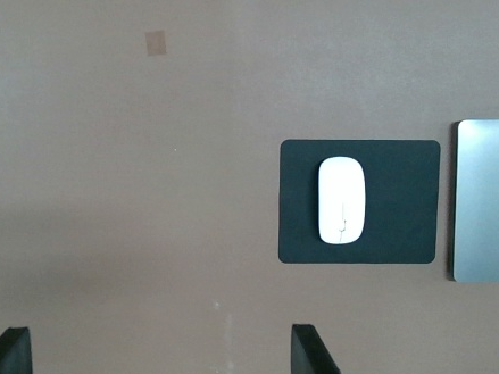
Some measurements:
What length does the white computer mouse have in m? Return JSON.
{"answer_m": 0.112}

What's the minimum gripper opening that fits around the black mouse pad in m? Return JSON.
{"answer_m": 0.206}

